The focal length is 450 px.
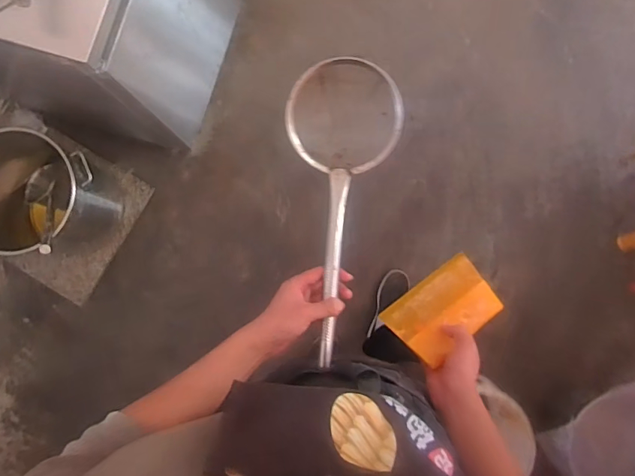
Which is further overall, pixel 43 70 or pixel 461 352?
pixel 43 70

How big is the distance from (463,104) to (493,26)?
1.067ft

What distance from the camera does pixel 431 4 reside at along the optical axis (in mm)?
1729

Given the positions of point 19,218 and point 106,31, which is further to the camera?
point 19,218

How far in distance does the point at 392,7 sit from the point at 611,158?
0.98 metres

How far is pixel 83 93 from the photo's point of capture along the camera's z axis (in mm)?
1633

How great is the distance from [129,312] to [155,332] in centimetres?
12.6

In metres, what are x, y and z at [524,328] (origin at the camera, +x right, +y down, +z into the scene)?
(0.747, 0.327, 1.635)

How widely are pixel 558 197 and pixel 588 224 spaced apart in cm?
13.7

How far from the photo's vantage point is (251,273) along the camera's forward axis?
161.8 cm

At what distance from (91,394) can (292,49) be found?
1.50 m

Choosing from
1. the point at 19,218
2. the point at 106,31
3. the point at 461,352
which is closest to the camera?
the point at 461,352

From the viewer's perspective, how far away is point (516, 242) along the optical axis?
1.63m

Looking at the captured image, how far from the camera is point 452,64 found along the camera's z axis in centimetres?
169.7

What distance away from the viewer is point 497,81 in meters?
1.66

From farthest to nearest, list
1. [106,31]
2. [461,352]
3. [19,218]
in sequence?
[19,218]
[106,31]
[461,352]

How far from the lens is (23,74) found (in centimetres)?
163.3

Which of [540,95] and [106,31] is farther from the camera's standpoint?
[540,95]

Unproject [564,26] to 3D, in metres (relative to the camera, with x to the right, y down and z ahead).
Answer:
(0.887, -0.758, 1.623)

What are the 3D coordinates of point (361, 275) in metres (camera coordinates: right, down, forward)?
(0.161, 0.136, 1.654)

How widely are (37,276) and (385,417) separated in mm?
1642

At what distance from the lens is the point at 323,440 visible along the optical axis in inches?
15.60

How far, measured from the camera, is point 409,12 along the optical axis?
1.74 meters
